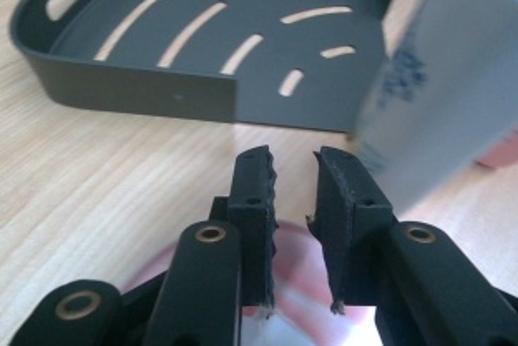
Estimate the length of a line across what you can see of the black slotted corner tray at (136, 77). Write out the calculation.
Real size ≈ 22.4 cm
Edges: (19, 49), (382, 49)
Apparent size = 382 - 19 = 363 px
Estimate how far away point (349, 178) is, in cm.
8.8
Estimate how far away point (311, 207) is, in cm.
20.0
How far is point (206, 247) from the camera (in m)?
0.07
